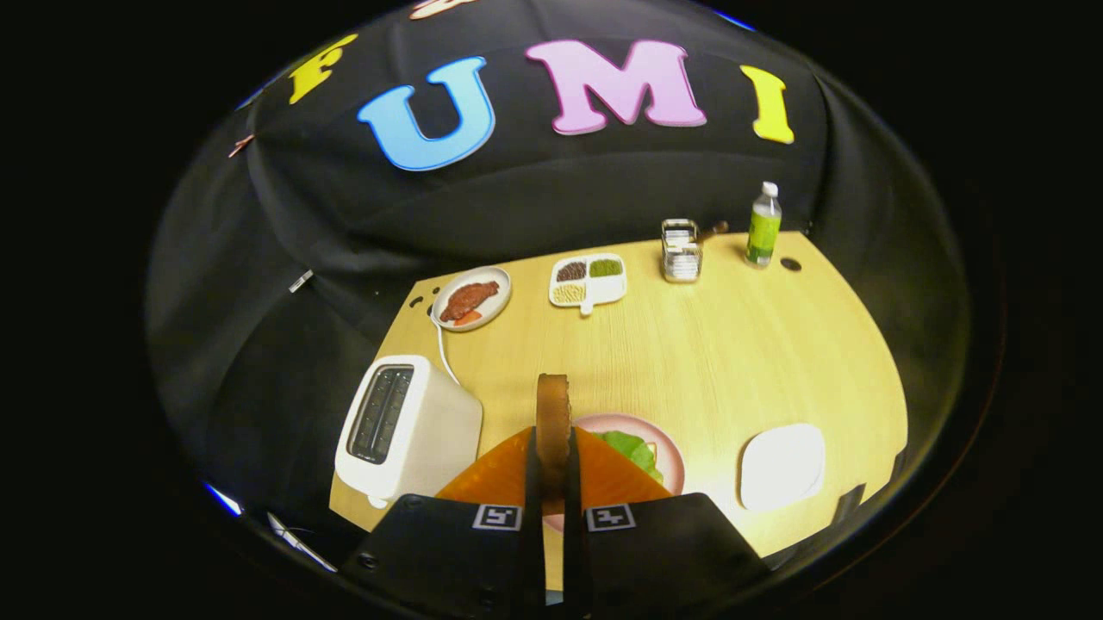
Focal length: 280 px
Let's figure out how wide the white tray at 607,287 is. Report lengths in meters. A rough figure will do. 0.16
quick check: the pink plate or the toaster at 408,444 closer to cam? toaster
